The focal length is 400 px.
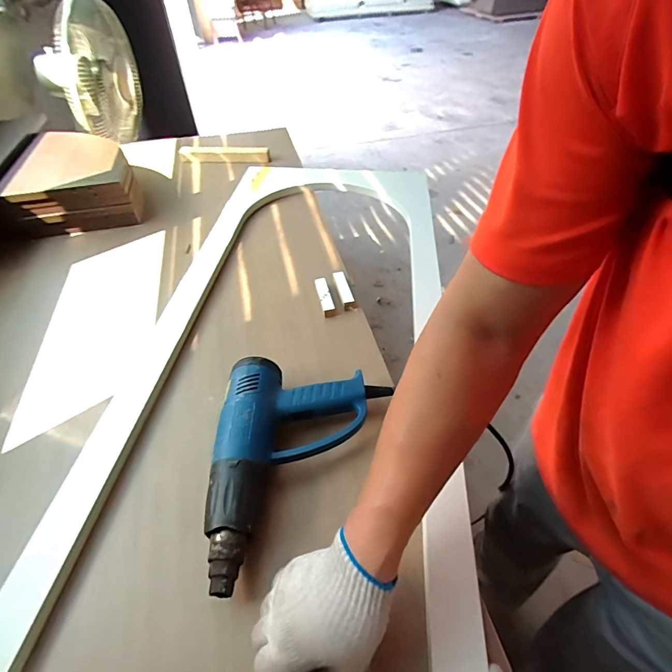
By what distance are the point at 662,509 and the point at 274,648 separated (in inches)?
13.05

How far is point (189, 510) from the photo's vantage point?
0.473 meters

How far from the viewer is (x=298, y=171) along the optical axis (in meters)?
1.081

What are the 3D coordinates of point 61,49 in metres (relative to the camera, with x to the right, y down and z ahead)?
(-0.790, -0.824, 1.142)

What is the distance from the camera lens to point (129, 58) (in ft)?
4.544

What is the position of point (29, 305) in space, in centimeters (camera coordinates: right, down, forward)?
(-68.4, -6.9, 88.6)

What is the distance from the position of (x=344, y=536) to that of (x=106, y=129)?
1464 millimetres

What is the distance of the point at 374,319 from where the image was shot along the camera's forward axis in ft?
5.852

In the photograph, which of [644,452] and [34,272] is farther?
[34,272]

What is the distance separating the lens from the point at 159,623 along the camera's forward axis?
398 mm

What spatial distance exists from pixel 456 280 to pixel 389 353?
1.344 meters

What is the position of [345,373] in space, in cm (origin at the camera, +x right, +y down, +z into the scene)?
(1.6, 6.3, 66.9)

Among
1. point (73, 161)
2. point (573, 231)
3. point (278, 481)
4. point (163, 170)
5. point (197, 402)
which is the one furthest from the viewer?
point (163, 170)

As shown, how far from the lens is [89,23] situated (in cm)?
123.2

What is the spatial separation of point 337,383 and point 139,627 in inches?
12.95

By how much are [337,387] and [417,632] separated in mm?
273

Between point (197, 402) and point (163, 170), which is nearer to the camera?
point (197, 402)

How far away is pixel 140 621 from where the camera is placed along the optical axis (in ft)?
1.303

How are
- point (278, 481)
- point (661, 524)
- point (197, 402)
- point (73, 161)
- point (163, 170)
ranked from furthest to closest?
point (163, 170) → point (73, 161) → point (197, 402) → point (278, 481) → point (661, 524)

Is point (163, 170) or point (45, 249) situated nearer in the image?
point (45, 249)

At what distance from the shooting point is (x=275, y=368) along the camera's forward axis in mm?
544

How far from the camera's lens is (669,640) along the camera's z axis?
470 millimetres

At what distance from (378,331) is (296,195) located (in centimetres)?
85.1
